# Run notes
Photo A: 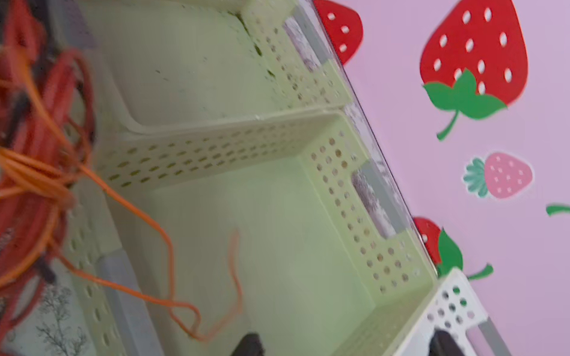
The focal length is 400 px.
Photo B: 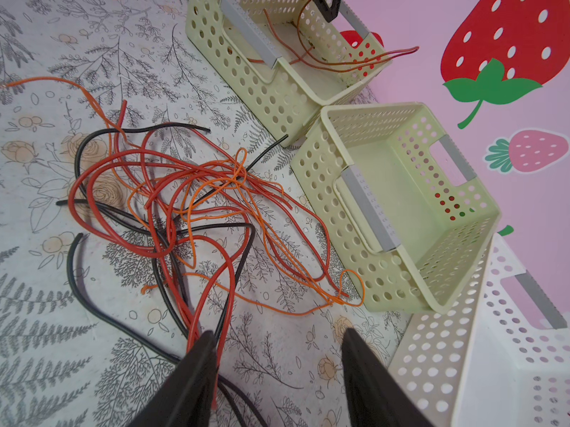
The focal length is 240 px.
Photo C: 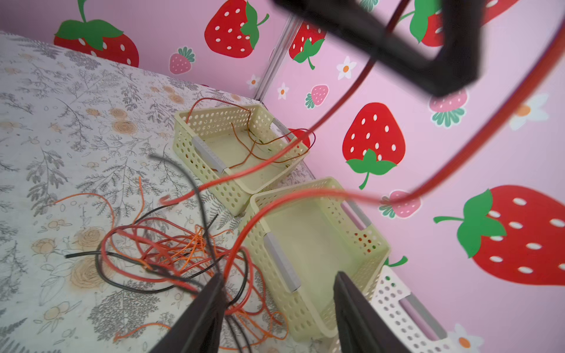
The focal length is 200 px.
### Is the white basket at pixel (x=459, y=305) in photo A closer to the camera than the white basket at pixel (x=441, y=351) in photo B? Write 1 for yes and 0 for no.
0

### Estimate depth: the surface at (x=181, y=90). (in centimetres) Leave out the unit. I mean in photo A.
42.9

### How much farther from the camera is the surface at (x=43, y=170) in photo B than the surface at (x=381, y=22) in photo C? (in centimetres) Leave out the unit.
9.3

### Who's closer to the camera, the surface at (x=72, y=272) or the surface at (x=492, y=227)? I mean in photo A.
surface at (x=72, y=272)

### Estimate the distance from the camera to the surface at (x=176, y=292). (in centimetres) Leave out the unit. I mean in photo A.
33.9

